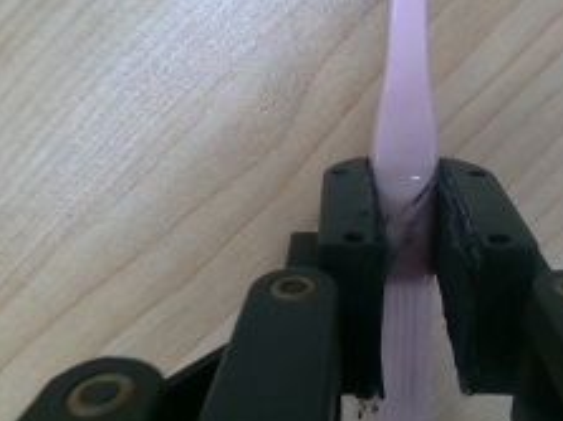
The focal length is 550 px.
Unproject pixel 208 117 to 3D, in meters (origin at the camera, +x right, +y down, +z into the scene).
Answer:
(-0.016, -0.022, 0.132)

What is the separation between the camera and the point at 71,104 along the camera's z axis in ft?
0.44

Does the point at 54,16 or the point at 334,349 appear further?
the point at 54,16

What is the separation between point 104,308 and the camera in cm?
14.9

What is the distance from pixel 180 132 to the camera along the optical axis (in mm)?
134

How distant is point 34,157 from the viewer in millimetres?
139

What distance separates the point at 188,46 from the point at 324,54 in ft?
0.10

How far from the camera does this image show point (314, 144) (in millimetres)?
131

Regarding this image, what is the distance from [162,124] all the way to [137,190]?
0.057ft

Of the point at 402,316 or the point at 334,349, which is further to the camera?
the point at 402,316

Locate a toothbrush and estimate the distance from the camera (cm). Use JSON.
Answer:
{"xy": [405, 102], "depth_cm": 9.4}

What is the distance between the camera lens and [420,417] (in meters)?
0.11

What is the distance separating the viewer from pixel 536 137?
124 mm

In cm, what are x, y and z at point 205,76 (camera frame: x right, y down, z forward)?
(-1.7, -3.1, 13.0)

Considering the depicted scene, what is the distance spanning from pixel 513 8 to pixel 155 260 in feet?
0.34

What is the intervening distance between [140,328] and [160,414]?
9.0cm

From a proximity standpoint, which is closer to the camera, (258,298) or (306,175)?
(258,298)

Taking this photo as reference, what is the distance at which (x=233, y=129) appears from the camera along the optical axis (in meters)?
0.13
